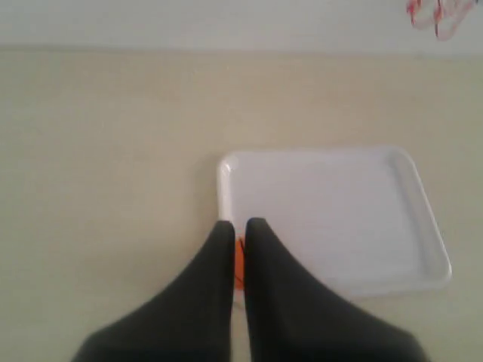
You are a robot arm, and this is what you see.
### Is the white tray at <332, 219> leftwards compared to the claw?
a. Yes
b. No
b

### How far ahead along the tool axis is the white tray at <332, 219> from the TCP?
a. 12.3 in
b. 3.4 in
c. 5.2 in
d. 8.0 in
a

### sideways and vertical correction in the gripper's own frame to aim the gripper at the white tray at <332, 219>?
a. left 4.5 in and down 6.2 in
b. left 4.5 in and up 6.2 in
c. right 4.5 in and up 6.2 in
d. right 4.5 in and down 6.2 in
d

